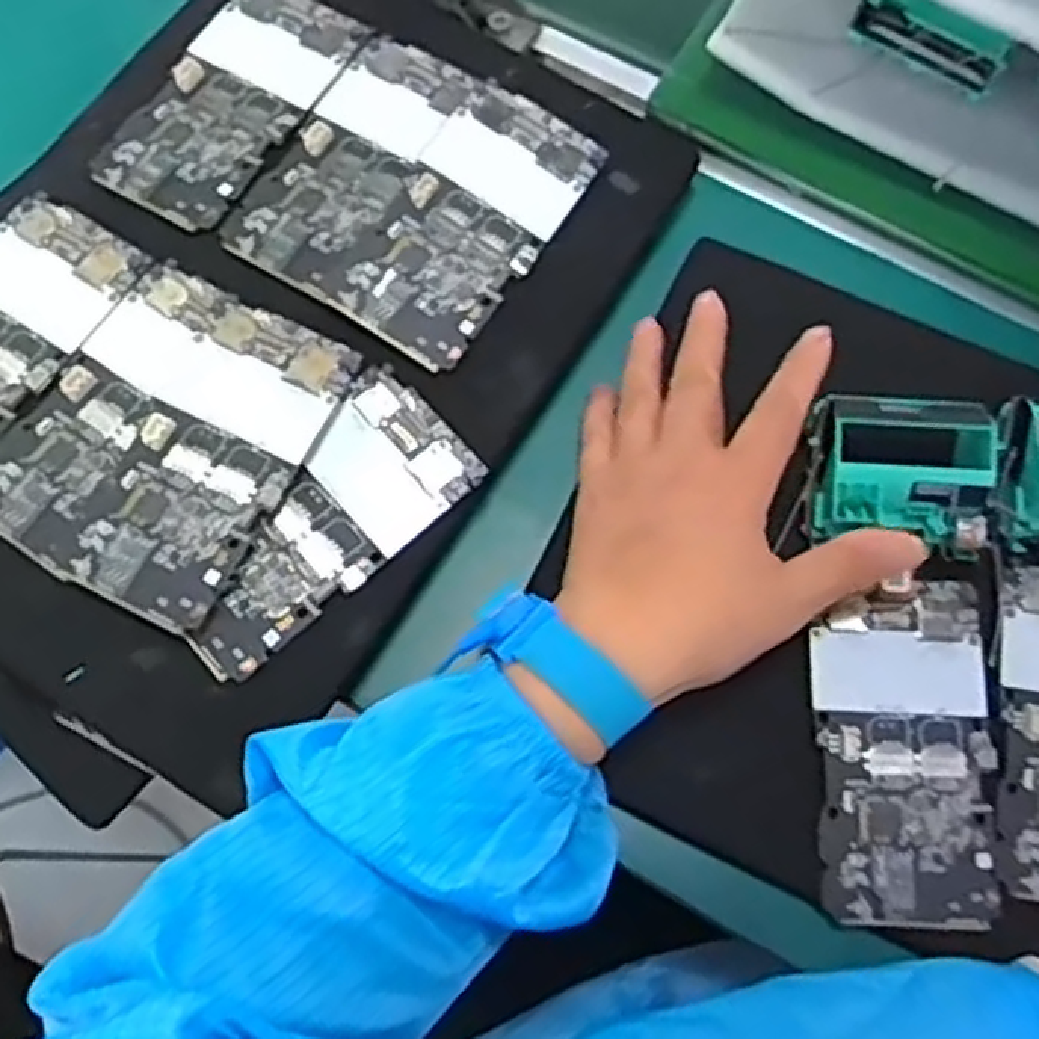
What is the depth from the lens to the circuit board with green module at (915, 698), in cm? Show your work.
Edges: (905, 399), (901, 929)
Real span across the view ≈ 20.8 cm
Apparent span = √((905 - 901)² + (929 - 399)²) = 530 px
Focal length ≈ 1040 px
Depth = focal length · real span / apparent span = 1040 · 20.8 / 530 = 40.8 cm
